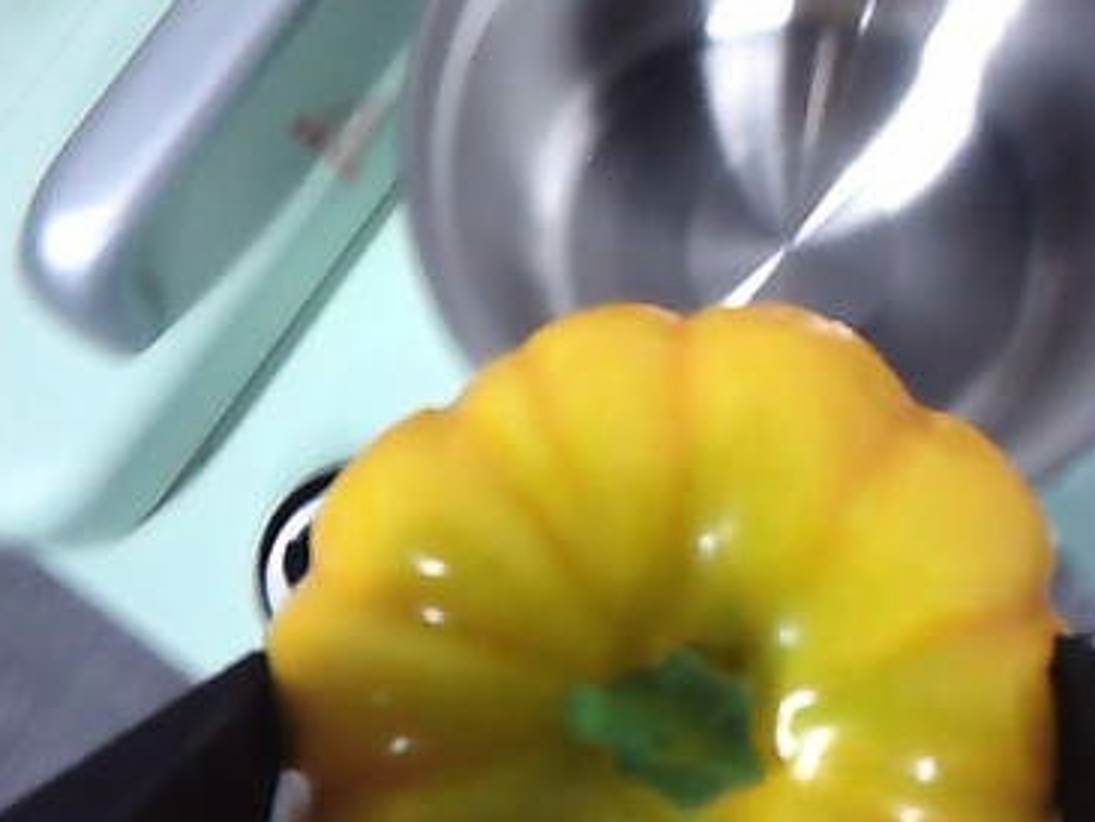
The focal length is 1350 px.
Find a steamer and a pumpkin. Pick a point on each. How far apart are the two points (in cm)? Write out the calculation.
Steamer: pixel (832, 73), depth ≈ 32.7 cm
Pumpkin: pixel (667, 688), depth ≈ 10.6 cm
Difference in the image plane ≈ 10.5 cm
Depth difference = 32.7 - 10.6 = 22.1 cm
Distance = √(difference in the image plane² + depth difference²) = √(10.5² + 22.1²) = 24.5 cm
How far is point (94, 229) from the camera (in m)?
0.28
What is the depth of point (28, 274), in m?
0.28
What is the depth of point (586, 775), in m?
0.11
